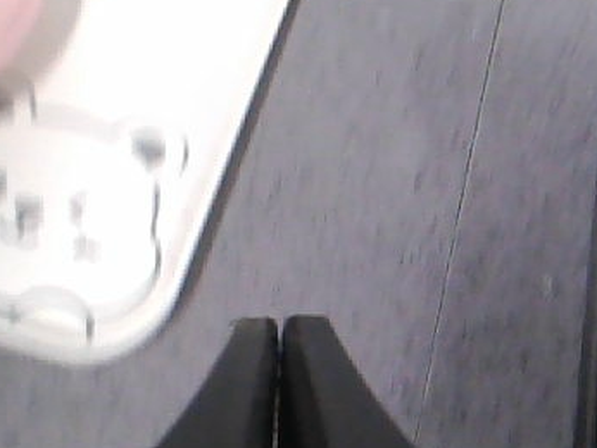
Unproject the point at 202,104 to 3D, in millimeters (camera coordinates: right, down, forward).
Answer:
(-42, -53, 370)

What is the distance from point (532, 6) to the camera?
0.419 m

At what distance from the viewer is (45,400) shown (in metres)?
0.297

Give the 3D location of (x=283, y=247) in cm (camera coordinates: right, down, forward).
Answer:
(-0.6, 0.9, 33.5)

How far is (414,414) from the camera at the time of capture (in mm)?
302

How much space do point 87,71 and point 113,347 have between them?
0.441ft

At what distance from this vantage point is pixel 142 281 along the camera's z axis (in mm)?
322

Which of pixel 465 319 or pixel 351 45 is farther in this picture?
pixel 351 45

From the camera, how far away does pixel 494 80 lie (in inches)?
15.41

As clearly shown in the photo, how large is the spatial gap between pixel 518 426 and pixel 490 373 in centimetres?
2.0

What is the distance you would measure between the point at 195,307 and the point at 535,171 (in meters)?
0.155

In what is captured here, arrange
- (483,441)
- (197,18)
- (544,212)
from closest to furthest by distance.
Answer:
1. (483,441)
2. (544,212)
3. (197,18)

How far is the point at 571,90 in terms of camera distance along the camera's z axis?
39.1cm

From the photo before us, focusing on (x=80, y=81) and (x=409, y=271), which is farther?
(x=80, y=81)

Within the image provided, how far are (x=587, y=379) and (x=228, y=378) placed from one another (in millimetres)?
246

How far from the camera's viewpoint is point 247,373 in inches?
3.87

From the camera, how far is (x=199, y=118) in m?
0.366

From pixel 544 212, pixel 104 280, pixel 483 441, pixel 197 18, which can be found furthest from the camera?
pixel 197 18

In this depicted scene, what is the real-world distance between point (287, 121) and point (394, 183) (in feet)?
0.180

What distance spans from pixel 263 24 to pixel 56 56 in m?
0.096

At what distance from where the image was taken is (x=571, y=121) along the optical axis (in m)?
0.380

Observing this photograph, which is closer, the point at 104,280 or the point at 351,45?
the point at 104,280

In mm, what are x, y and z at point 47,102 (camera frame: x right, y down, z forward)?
(-108, -53, 364)
